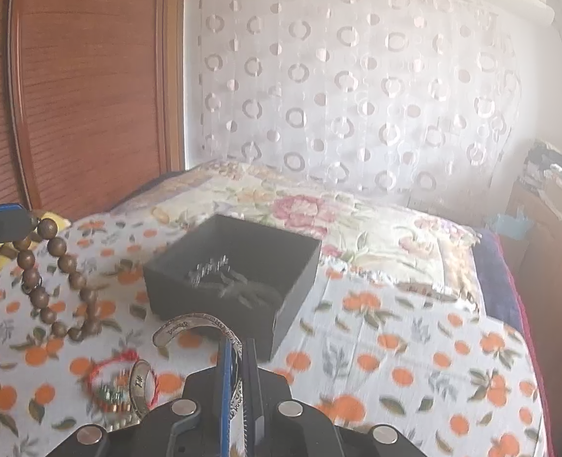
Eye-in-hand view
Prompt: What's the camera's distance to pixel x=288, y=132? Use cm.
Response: 208.6 cm

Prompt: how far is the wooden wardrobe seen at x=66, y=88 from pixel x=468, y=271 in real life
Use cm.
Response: 150.1 cm

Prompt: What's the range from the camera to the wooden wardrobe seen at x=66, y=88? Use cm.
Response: 73.4 cm

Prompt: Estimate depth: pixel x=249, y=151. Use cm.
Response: 223.2 cm

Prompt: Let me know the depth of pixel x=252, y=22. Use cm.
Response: 179.0 cm

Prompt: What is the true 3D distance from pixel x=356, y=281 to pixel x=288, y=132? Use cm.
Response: 189.3 cm

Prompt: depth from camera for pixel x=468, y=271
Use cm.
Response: 93.2 cm

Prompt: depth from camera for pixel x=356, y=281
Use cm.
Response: 34.5 cm

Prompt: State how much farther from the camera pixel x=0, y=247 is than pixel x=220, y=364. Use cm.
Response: 34.4 cm

